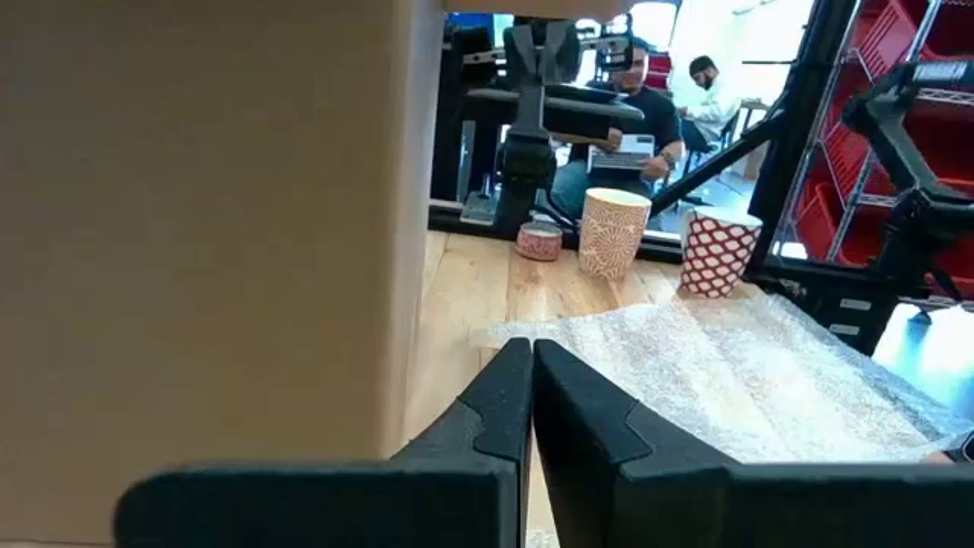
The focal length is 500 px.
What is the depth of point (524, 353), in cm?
9.7
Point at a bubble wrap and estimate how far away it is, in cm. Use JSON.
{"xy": [732, 364], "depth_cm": 47.6}
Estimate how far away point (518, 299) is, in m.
0.553
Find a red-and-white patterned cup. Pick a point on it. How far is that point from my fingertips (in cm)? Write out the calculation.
Where the fingertips would meet: pixel (536, 366), depth ≈ 11.0 cm
Red-and-white patterned cup: pixel (722, 230), depth ≈ 59.1 cm
Forward = object depth - fingertip depth = 59.1 - 11.0 = 48.1 cm
Right of the fingertips ≈ 26.8 cm
Down from the fingertips ≈ -7.8 cm
Straight-line distance = √(forward² + right² + down²) = √(48.1² + 26.8² + (-7.8)²) = 55.6 cm
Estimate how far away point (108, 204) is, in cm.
14.8
